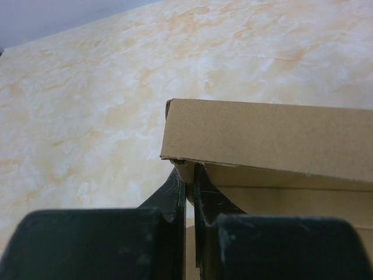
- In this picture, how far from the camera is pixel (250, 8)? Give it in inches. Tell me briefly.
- The range from the camera to pixel (250, 8) is 14.1 in.
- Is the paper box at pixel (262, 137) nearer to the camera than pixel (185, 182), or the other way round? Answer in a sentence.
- Between the paper box at pixel (262, 137) and pixel (185, 182), the nearer to the camera turns out to be the paper box at pixel (262, 137).
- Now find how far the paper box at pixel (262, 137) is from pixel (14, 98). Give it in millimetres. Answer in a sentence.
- The Euclidean distance from pixel (14, 98) to the paper box at pixel (262, 137) measures 471 mm.
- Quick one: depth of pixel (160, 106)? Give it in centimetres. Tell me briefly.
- Looking through the camera, pixel (160, 106) is about 29.6 cm away.
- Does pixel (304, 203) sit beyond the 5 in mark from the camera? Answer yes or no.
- yes
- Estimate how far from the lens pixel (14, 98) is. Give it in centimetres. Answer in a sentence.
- Seen from the camera, pixel (14, 98) lies at a depth of 40.1 cm.
